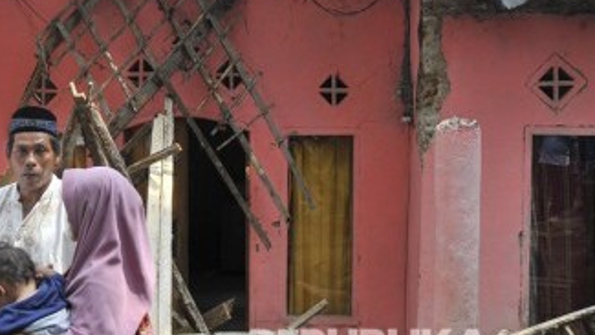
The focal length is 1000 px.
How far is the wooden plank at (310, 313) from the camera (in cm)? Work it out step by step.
Opposite edges: (287, 329), (328, 300)
True span ≈ 40.0 cm
Apparent span = √((328 − 287)² + (329 − 300)²) = 50 px
Depth = focal length × true span / apparent span = 1000 × 40.0 / 50 = 800.0 cm
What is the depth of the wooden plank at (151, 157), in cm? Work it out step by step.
Opposite edges: (128, 171), (181, 145)
True span ≈ 36.3 cm
Apparent span = √((181 − 128)² + (171 − 145)²) = 59 px
Depth = focal length × true span / apparent span = 1000 × 36.3 / 59 = 615.3 cm
